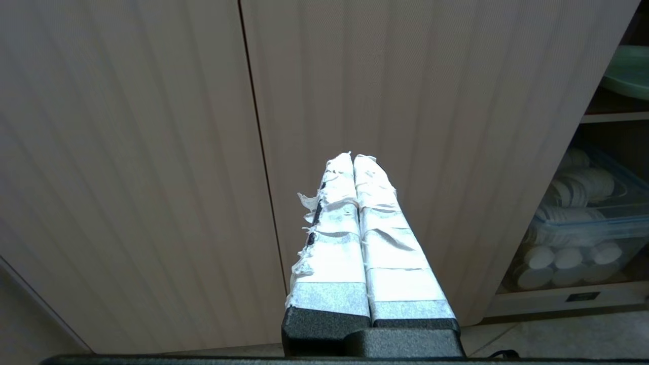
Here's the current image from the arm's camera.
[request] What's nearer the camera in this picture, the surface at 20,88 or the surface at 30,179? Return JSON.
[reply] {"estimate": "surface at 20,88"}
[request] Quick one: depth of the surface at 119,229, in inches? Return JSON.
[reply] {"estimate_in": 18.5}
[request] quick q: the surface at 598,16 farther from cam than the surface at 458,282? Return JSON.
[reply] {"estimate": false}
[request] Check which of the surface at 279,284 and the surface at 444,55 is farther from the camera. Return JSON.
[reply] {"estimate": "surface at 279,284"}
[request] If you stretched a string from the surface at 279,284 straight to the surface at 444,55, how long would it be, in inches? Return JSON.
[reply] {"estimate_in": 17.0}
